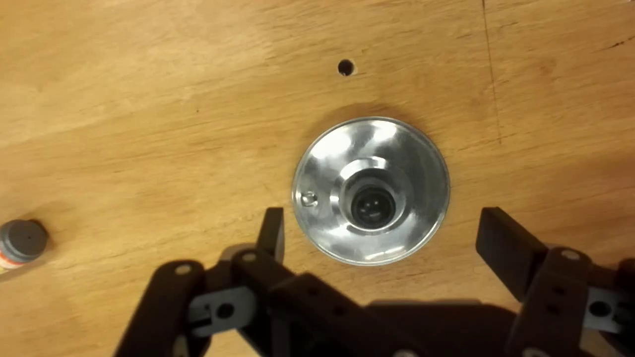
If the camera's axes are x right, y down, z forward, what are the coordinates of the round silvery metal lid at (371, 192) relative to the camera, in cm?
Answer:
[2.9, 0.7, 20.6]
